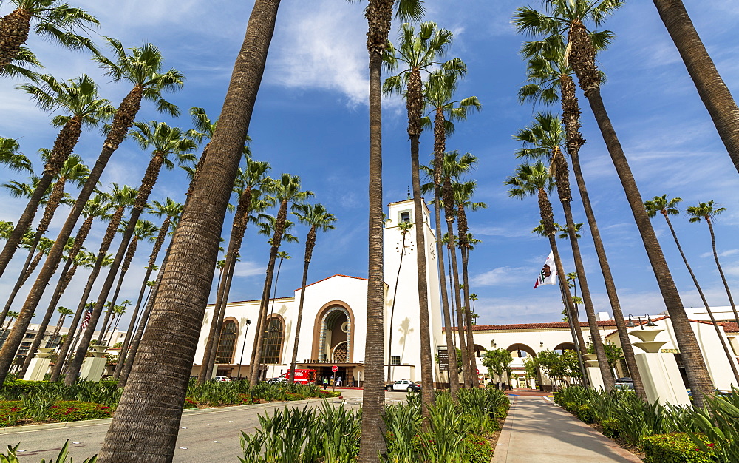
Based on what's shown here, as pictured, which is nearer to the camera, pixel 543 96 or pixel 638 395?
pixel 638 395

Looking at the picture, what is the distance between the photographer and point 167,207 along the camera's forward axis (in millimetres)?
27562

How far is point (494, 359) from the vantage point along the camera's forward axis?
129 feet

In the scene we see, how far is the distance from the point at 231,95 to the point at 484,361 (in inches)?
1689

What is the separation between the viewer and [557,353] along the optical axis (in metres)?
39.5

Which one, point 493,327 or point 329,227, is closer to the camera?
point 329,227

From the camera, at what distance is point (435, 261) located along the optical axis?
48.6 meters

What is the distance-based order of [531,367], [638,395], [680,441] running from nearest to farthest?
1. [680,441]
2. [638,395]
3. [531,367]

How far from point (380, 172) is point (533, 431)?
10286mm

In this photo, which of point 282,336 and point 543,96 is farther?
point 282,336

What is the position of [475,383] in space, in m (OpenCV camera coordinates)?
(6.75, 9.67, 21.52)

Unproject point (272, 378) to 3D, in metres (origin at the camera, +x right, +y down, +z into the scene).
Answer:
(-12.31, 18.58, 42.81)

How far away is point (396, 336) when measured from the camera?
4116cm

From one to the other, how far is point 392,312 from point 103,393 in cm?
3116

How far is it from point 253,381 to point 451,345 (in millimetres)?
15792

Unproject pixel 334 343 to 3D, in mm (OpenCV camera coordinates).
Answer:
(-4835, 15420, 46562)

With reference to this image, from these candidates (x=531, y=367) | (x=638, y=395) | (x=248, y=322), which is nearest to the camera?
(x=638, y=395)

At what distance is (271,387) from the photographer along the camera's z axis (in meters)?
22.5

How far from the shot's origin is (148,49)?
16781mm

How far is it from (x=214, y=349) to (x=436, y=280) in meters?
31.0

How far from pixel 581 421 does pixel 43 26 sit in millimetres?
26271

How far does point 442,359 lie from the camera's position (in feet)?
43.2

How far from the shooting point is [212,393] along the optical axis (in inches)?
692
